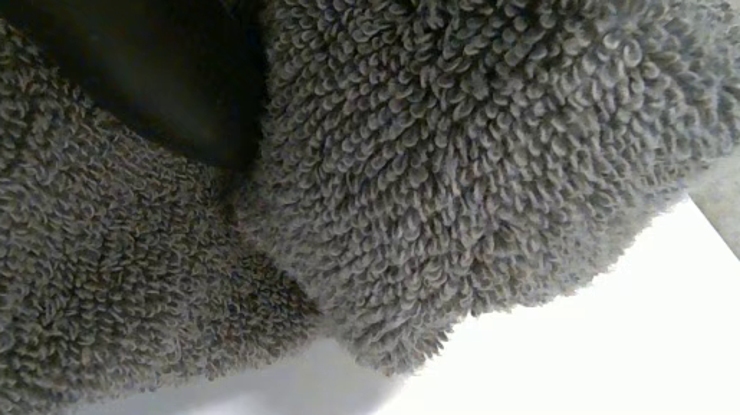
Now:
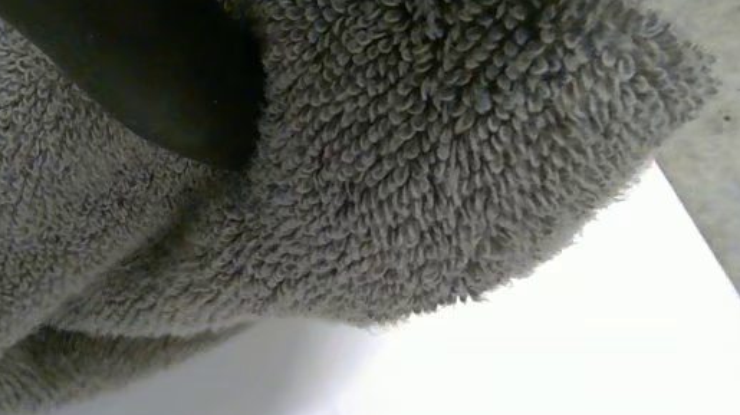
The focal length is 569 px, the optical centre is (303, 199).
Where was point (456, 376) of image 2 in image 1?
[508, 362]
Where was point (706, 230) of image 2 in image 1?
[696, 196]
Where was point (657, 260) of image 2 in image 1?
[666, 225]
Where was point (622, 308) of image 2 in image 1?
[653, 273]
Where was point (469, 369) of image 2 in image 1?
[520, 352]
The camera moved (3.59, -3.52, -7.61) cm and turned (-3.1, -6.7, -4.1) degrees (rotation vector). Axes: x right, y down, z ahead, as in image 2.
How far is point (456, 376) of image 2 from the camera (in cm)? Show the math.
In image 1: (508, 362)
Lens distortion: small
Without the rotation = (508, 362) rotated by (3.1, 6.7, 4.1) degrees = (571, 353)
Shift in x = 571 − 456 = 115 px
Pixels from centre = 571 − 303 = 268 px
Depth = (focal length × move right − pixels from centre × move ahead) ÷ shift = (569 × 3.59 − 268 × (-7.61)) ÷ 115 = (2042.71 − (-2039.48)) ÷ 115 = 4082.19 ÷ 115 = 35.5 cm
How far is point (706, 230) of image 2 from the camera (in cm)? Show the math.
In image 1: (696, 196)
Lens distortion: small
Without the rotation = (696, 196) rotated by (3.1, 6.7, 4.1) degrees = (804, 197)
Shift in x = 804 − 706 = 98 px
Pixels from centre = 804 − 303 = 501 px
Depth = (focal length × move right − pixels from centre × move ahead) ÷ shift = (569 × 3.59 − 501 × (-7.61)) ÷ 98 = (2042.71 − (-3812.61)) ÷ 98 = 5855.32 ÷ 98 = 59.7 cm
